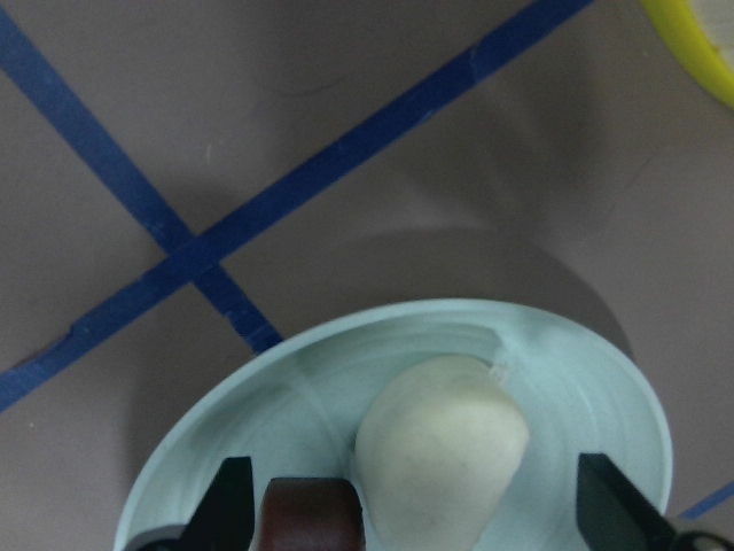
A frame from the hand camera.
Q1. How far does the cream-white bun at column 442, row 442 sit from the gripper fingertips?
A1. about 1.4 cm

